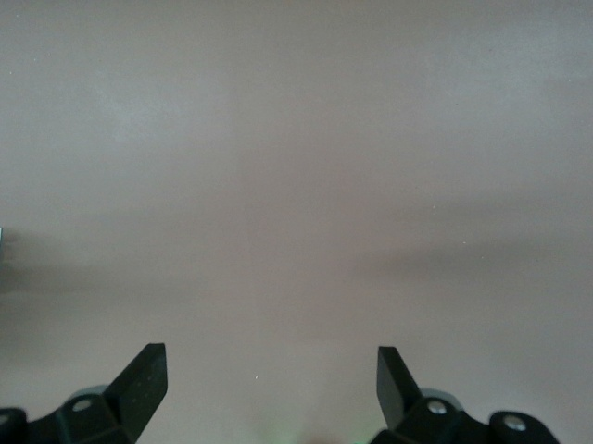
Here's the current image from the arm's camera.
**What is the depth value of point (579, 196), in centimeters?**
Around 56 centimeters

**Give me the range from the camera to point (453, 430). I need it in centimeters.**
Around 10 centimeters

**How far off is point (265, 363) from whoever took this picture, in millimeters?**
Around 636 millimeters

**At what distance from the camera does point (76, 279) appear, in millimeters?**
Around 605 millimeters

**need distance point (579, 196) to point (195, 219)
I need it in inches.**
Around 24 inches

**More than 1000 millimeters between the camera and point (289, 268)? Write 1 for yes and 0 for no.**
0

